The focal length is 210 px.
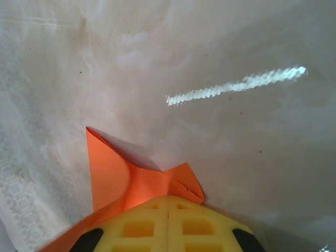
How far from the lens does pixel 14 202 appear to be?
14.33 inches

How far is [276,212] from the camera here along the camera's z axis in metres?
0.07

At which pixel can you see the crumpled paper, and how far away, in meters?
(107, 168), 0.113 meters

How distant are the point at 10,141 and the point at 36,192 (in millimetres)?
67

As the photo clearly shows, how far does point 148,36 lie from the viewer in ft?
0.24

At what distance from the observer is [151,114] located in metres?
0.09

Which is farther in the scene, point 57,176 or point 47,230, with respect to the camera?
point 47,230

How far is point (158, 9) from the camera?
0.07 metres

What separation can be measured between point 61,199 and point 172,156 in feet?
0.52

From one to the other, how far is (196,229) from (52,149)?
0.459 feet

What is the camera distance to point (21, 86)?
0.16 metres

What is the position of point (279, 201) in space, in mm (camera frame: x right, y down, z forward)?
(34, 23, 63)

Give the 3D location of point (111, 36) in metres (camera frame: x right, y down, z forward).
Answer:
(-0.024, -0.038, 0.085)

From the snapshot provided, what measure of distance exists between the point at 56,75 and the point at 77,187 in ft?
0.28

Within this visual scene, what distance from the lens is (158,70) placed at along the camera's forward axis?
0.248 ft

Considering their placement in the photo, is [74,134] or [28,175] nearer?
[74,134]

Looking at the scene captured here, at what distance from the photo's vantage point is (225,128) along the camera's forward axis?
6.7 cm

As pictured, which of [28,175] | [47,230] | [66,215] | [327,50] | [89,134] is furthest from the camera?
[47,230]
